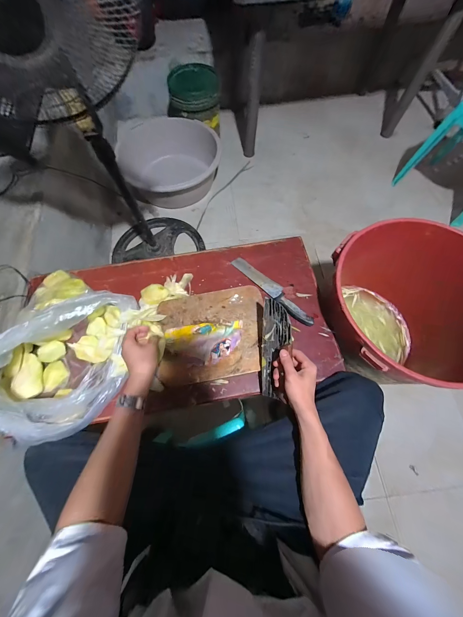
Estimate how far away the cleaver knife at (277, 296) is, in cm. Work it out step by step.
Edges: (236, 258), (313, 324)
True span across the line of sight ≈ 30.0 cm
Apparent span = √((313 − 236)² + (324 − 258)²) = 101 px
Focal length ≈ 230 px
Distance = focal length × true span ÷ apparent span = 230 × 30.0 ÷ 101 = 68.3 cm
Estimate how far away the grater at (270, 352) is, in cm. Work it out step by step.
Edges: (277, 302), (275, 399)
True span across the line of sight ≈ 22.1 cm
Apparent span = √((277 − 275)² + (399 − 302)²) = 97 px
Distance = focal length × true span ÷ apparent span = 230 × 22.1 ÷ 97 = 52.4 cm
